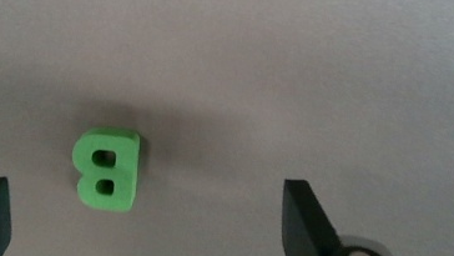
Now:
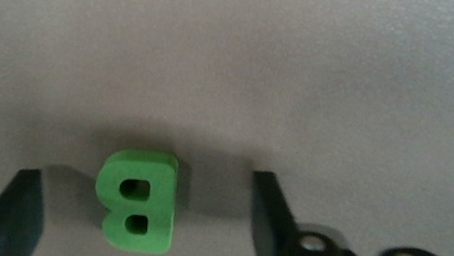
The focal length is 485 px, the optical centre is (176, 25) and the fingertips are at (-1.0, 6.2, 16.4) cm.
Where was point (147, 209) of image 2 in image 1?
[114, 174]
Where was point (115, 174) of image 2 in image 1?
[88, 145]
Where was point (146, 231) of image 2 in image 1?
[112, 193]
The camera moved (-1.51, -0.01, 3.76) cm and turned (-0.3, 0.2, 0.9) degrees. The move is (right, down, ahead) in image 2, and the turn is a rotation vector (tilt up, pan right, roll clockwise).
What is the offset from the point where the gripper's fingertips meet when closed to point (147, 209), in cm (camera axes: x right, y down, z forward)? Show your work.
Same point in image 1: (114, 174)
Lens distortion: small
With the camera's turn undone = (114, 174) rotated by (0.3, -0.2, -0.9) degrees = (115, 172)
Parallax in y = 172 - 209 = -37 px
Pixels from centre = 172 - 25 = 147 px
Depth = (focal length * move down - pixels from centre * move ahead) / parallax = (485 * (-0.01) - 147 * 3.76) / (-37) = (-4.85 - 552.72) / (-37) = -557.57 / (-37) = 15.1 cm
Right of the camera = (x - centre x) * depth / focal length = (147 - 176) * 15.1 / 485 = -0.9 cm
Down from the camera = (y - centre y) * depth / focal length = (209 - 25) * 15.1 / 485 = 5.7 cm
From the fingertips = (right, down, depth) - fingertips = (-0.9, 5.7, 15.1) - (-1.0, 6.2, 16.4) = (0.1, -0.5, -1.3) cm
Would closing now pinch that exact spot? yes
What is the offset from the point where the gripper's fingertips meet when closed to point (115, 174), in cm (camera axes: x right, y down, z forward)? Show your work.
Same point in image 1: (88, 145)
Lens distortion: small
With the camera's turn undone = (88, 145) rotated by (0.3, -0.2, -0.9) degrees = (88, 144)
Parallax in y = 144 - 174 = -30 px
Pixels from centre = 144 - 25 = 119 px
Depth = (focal length * move down - pixels from centre * move ahead) / parallax = (485 * (-0.01) - 119 * 3.76) / (-30) = (-4.85 - 447.44) / (-30) = -452.29 / (-30) = 15.1 cm
Right of the camera = (x - centre x) * depth / focal length = (115 - 176) * 15.1 / 485 = -1.9 cm
Down from the camera = (y - centre y) * depth / focal length = (174 - 25) * 15.1 / 485 = 4.6 cm
From the fingertips = (right, down, depth) - fingertips = (-1.9, 4.6, 15.1) - (-1.0, 6.2, 16.4) = (-0.9, -1.6, -1.3) cm
Would closing now pinch that exact spot? maybe
